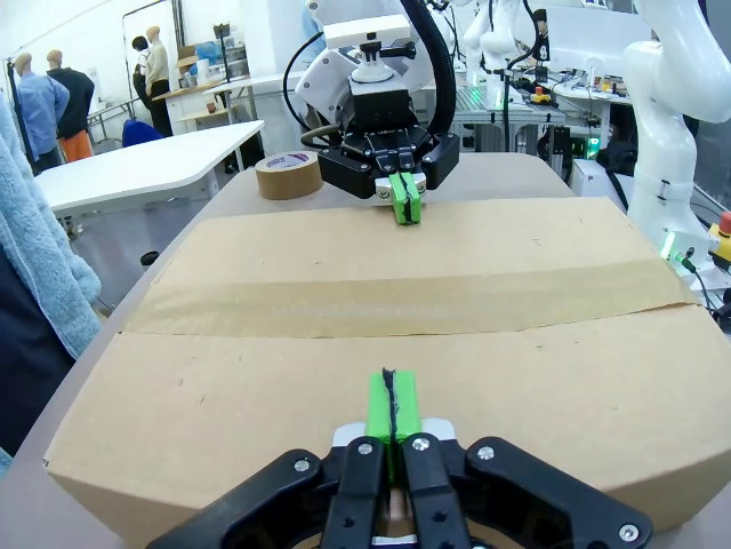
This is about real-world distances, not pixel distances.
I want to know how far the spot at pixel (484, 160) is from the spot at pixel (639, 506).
26.3 in

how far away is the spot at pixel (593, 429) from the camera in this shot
5.1 in

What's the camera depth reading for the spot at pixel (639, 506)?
4.9 in

